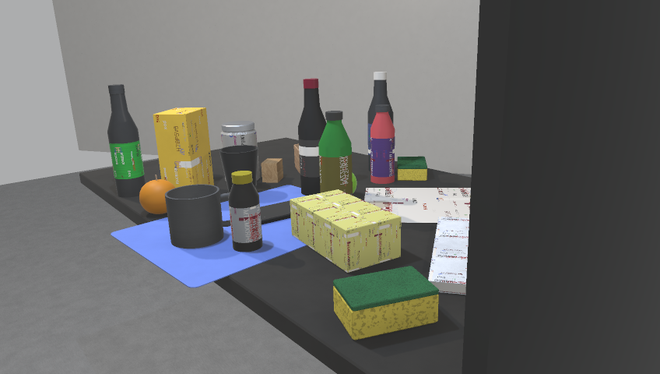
How far away from the viewer does the bottle near <335, 156> sit? -> Depth: 33.4 in.
Check if the sponge near <412, 168> is closer to camera than the box near <345, 229>. Return a boolean. -> false
Estimate the distance that separates the sponge near <412, 168> and the box near <345, 229>. -> Somewhere around 18.6 in.
